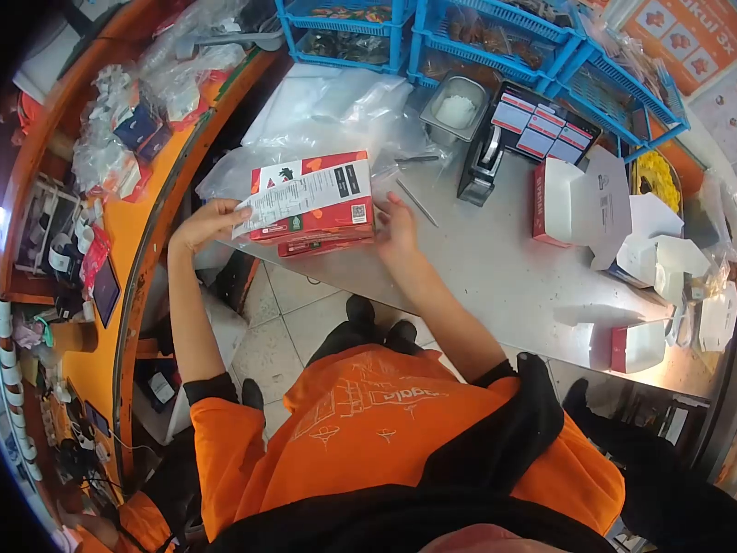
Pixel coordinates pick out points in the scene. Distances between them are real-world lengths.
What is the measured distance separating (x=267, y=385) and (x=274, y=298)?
0.447 meters

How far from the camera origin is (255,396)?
4.183 feet

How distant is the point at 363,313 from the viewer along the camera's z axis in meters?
1.316

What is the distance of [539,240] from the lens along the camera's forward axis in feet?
1.687

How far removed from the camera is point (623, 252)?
1.635ft

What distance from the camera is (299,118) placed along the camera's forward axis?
53.5 cm

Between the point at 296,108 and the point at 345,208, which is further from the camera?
the point at 296,108

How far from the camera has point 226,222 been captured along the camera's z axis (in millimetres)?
362

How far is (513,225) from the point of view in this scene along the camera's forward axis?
53.3 cm

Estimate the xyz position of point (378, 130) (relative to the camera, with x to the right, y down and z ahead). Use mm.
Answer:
(14, -288, 510)

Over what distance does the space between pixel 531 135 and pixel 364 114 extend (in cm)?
36.0

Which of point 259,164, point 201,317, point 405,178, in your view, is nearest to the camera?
point 201,317

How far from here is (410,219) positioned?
1.254 ft

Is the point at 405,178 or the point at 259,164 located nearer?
the point at 259,164

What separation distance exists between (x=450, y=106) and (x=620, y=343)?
0.666 metres

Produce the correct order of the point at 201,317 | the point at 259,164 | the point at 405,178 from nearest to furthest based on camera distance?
the point at 201,317 → the point at 259,164 → the point at 405,178

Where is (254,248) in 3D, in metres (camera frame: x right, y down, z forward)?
(-0.239, -0.057, 0.555)

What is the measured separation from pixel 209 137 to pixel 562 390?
75.78 inches

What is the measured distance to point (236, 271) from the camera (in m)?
1.289

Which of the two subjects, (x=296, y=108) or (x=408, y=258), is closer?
(x=408, y=258)

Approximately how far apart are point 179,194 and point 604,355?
1172 mm

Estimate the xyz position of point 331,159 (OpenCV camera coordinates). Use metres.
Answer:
(-0.055, -0.162, 0.369)

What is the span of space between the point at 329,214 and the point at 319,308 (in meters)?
1.003
